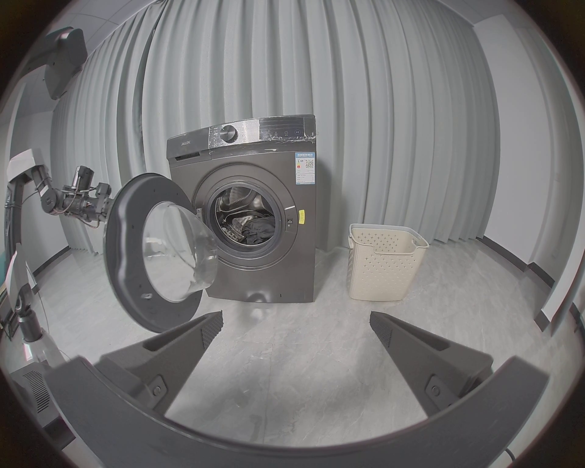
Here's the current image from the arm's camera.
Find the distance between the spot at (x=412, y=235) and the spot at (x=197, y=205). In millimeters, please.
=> 1077 millimeters
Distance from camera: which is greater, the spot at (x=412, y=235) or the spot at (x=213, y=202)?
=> the spot at (x=412, y=235)
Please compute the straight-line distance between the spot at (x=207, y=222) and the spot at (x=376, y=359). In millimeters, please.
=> 893 millimeters
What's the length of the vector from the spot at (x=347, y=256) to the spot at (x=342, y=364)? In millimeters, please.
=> 816 millimeters
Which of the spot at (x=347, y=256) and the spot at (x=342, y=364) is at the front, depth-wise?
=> the spot at (x=342, y=364)
